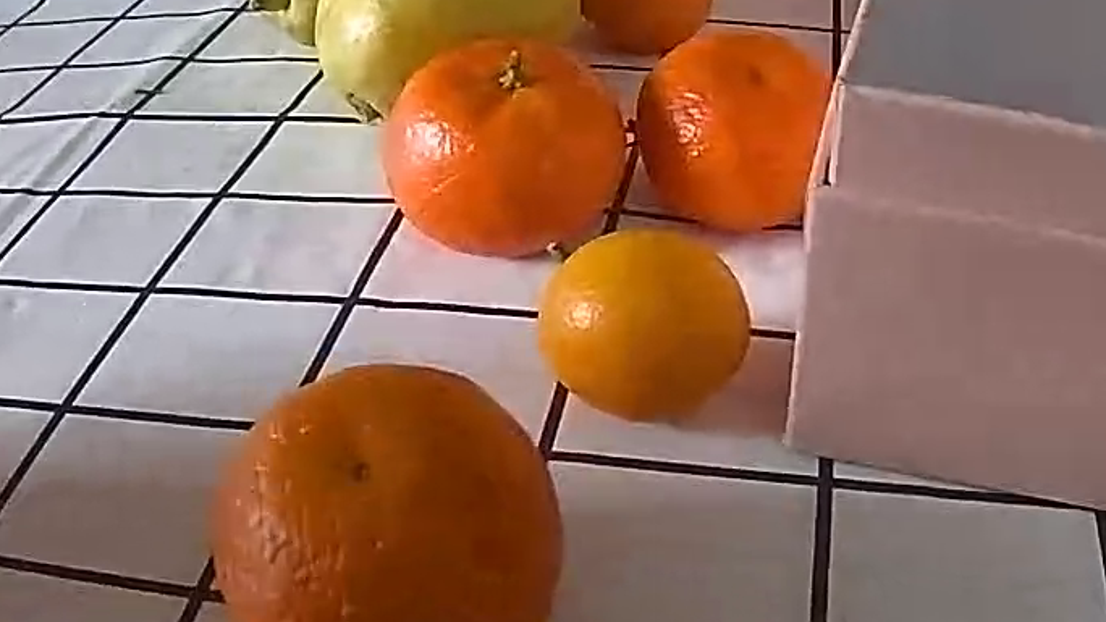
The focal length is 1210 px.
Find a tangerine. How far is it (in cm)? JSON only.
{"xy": [508, 144], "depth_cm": 22.4}
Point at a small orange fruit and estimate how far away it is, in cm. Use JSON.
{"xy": [642, 319], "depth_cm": 19.4}
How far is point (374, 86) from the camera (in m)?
0.261
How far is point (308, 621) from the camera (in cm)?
14.6
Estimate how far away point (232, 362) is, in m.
0.224
